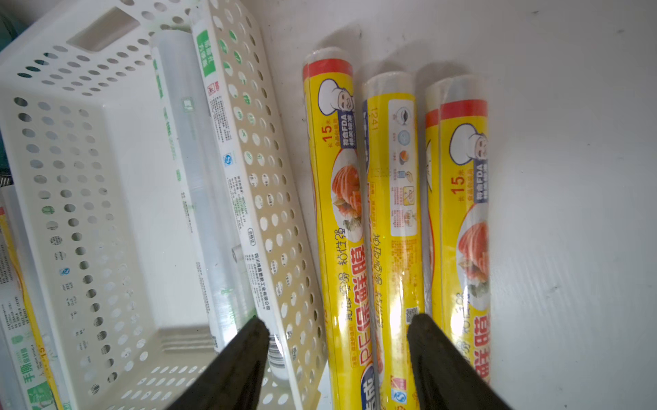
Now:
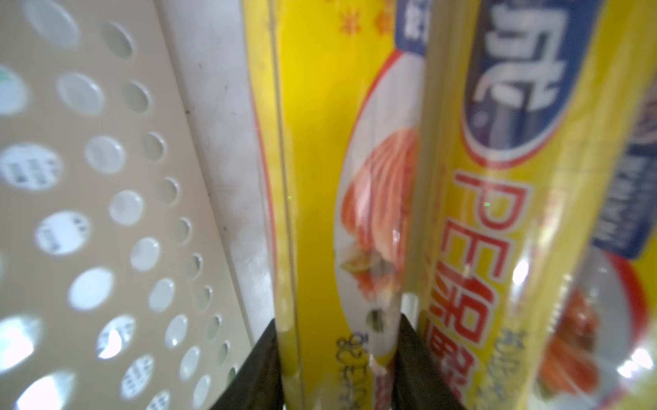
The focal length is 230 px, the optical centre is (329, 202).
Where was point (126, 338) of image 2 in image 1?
[272, 246]
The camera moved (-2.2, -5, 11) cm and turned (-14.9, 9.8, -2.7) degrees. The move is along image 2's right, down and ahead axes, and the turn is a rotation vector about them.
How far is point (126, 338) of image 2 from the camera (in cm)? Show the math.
Same point in image 1: (272, 246)
Lens distortion: small, but non-square pixels can throw off triangulation
Depth ≈ 6.0 cm
